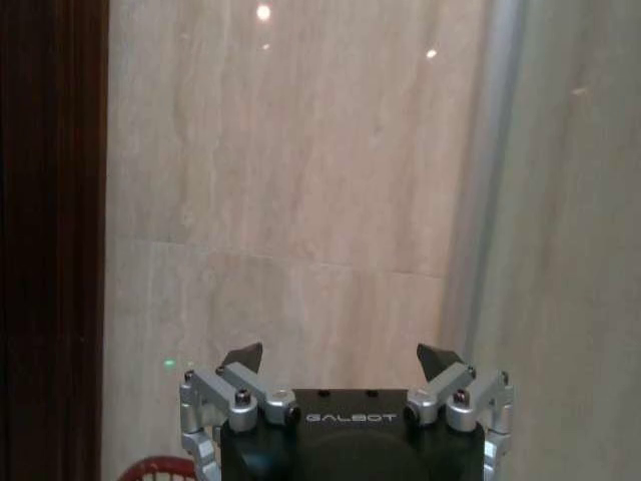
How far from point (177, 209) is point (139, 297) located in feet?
0.347

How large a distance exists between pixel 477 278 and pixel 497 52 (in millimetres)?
244

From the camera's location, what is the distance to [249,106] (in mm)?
437

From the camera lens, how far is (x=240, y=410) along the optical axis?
12.3 centimetres

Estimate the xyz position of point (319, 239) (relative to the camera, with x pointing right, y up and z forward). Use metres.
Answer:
(-0.004, 0.008, 0.476)

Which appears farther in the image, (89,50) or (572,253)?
(572,253)

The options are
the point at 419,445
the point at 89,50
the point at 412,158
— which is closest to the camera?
the point at 419,445

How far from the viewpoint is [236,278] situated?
464 millimetres

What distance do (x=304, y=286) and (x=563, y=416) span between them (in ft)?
1.663

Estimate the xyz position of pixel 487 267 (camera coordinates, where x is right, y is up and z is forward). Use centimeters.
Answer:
(25.6, -2.3, 50.2)

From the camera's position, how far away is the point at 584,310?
56.1 cm

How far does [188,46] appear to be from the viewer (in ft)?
1.364

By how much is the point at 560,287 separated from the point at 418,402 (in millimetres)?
562

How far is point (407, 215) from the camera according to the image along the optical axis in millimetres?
493

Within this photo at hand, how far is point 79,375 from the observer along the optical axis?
0.421 m

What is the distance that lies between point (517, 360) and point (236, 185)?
20.24 inches

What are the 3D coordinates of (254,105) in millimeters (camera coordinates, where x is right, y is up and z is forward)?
(-92, 144, 438)

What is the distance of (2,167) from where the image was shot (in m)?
0.350

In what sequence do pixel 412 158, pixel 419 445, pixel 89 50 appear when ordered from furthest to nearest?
1. pixel 412 158
2. pixel 89 50
3. pixel 419 445

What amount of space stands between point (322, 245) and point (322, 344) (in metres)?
0.116

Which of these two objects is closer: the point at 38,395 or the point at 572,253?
the point at 38,395

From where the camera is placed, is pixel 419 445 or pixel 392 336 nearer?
pixel 419 445

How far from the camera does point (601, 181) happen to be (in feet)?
1.754
